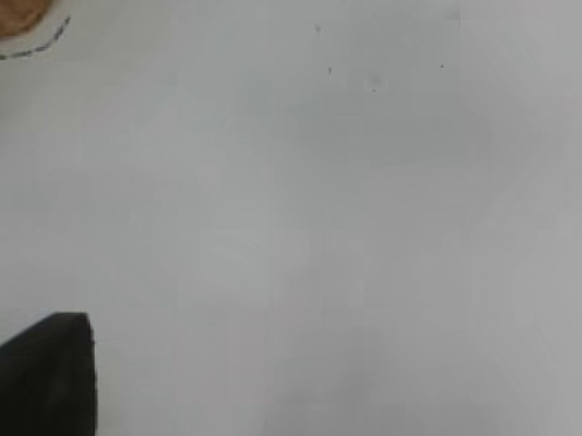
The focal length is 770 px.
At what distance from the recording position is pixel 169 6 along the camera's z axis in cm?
49.0

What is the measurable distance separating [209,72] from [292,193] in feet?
0.329

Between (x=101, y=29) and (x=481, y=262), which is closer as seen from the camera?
(x=481, y=262)

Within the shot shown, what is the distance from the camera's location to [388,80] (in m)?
0.443

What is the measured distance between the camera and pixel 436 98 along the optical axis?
43.3 cm

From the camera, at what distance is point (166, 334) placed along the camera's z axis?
37.5 cm

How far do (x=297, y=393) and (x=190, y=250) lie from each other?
94 millimetres

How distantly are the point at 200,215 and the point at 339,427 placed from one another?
13.2cm

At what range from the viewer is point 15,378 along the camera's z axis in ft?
0.331

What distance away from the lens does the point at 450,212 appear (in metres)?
0.394

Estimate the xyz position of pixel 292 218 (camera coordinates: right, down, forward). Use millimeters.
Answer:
(1, 0, 402)

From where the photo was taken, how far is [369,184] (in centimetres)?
40.8

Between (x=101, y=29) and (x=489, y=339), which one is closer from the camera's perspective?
(x=489, y=339)

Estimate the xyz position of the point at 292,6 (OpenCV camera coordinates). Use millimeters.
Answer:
(1, -133, 480)

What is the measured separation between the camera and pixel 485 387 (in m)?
0.344

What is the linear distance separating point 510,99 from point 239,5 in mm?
180

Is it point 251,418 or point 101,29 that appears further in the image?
point 101,29

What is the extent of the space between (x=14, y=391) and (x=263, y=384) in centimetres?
26.3

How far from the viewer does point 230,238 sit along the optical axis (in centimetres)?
40.0

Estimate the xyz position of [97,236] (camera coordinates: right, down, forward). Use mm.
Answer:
(-98, 9, 407)

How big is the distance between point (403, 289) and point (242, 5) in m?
0.220
